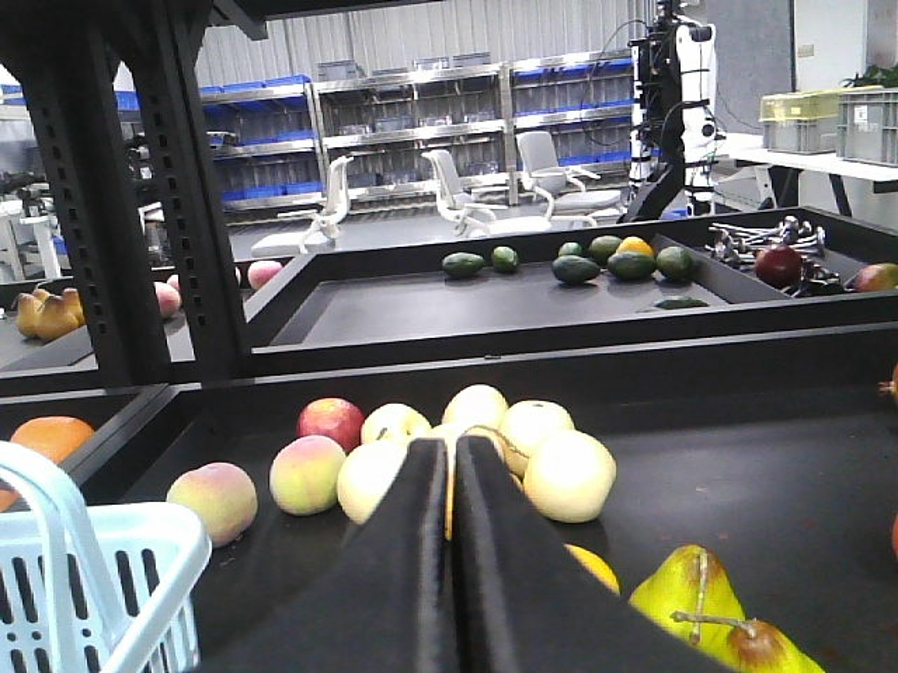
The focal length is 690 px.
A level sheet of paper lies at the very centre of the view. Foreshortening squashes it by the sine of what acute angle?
Approximately 19°
